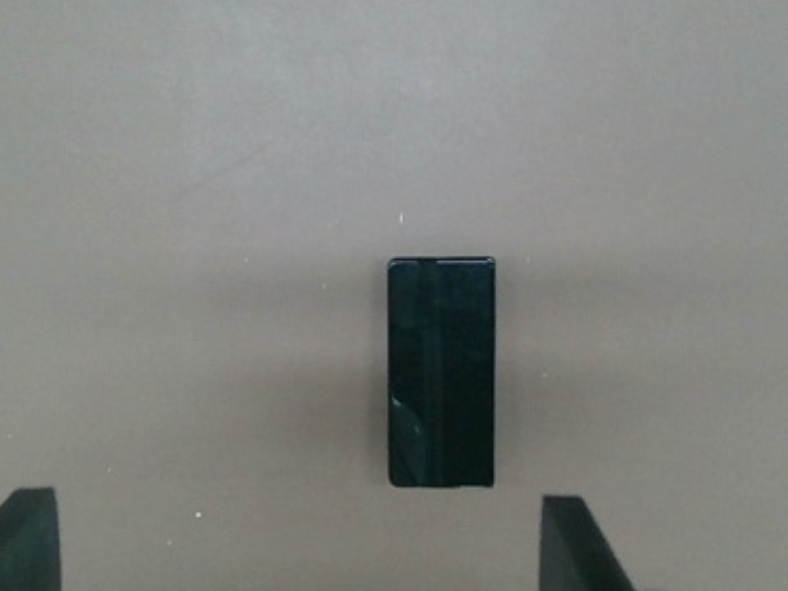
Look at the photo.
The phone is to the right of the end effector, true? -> yes
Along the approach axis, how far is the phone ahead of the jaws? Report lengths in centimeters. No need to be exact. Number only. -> 37
